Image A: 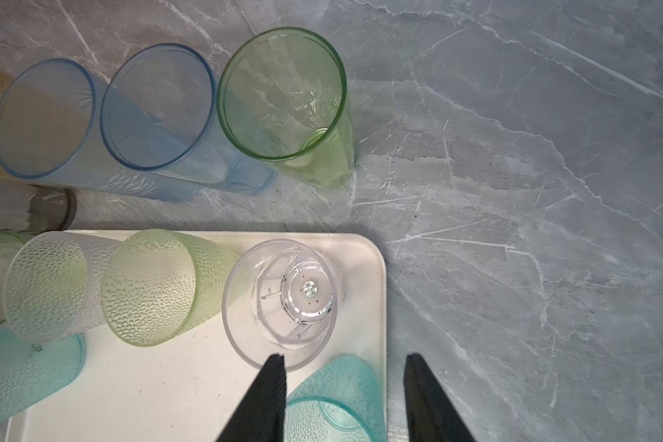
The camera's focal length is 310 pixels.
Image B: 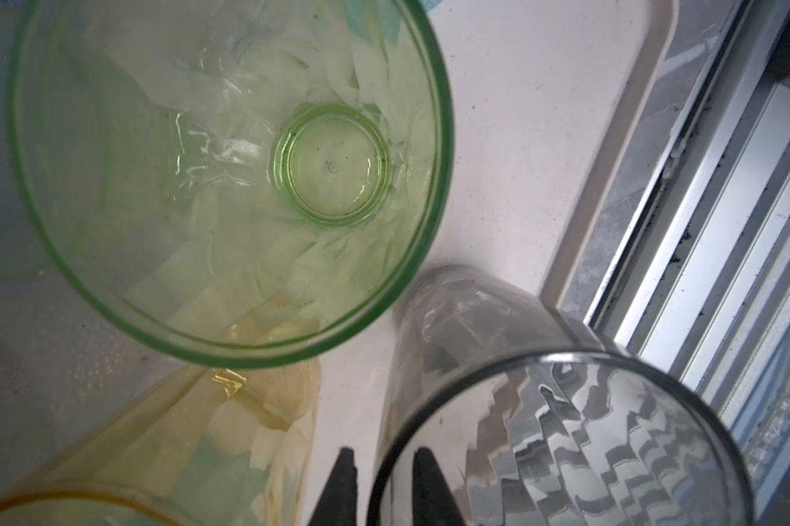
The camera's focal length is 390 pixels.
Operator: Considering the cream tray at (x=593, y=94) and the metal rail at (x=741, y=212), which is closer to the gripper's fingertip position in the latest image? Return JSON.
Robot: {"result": "cream tray"}
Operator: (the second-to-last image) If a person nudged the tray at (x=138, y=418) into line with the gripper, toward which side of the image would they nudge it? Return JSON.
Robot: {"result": "right"}
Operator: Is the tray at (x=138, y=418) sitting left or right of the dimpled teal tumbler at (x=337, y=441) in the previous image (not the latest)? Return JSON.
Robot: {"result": "left"}
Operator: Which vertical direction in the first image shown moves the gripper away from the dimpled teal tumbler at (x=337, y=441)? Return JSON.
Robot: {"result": "up"}
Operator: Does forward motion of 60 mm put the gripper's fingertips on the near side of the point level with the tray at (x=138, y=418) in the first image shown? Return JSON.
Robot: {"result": true}
